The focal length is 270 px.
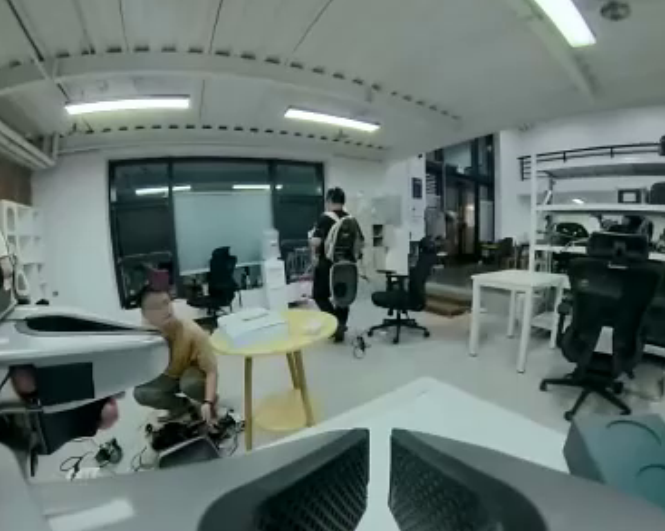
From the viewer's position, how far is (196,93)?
2.95m

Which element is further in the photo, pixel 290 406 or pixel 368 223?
pixel 368 223

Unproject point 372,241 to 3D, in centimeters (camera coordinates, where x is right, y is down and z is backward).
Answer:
(71.2, -43.6, -496.0)

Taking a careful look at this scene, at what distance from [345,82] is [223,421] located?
336.4 centimetres

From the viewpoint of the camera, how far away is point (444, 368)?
212.6 centimetres

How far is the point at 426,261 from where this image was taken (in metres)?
2.91

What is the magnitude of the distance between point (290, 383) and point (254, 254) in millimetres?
3153

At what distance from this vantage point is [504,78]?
2.44 m

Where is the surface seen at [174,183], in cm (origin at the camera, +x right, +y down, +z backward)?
(-261.8, -137.5, -436.7)

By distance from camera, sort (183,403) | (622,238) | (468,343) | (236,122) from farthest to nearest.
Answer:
1. (236,122)
2. (468,343)
3. (183,403)
4. (622,238)

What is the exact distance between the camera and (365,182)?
539.4 cm

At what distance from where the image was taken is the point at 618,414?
101.4 cm

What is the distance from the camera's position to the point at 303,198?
17.096ft

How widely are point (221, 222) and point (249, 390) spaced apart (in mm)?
3972

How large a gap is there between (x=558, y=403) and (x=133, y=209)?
5.84 m

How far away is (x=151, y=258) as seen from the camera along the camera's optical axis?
425.4 cm

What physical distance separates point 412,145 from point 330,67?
8.379ft

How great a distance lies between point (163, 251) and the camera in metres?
4.34

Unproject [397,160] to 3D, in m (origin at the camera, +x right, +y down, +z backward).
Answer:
(1.217, -2.079, -5.170)

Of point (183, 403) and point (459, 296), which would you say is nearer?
point (183, 403)

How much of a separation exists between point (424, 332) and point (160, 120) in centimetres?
448.9

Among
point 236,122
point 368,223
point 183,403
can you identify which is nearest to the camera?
point 183,403

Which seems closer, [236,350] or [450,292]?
[236,350]
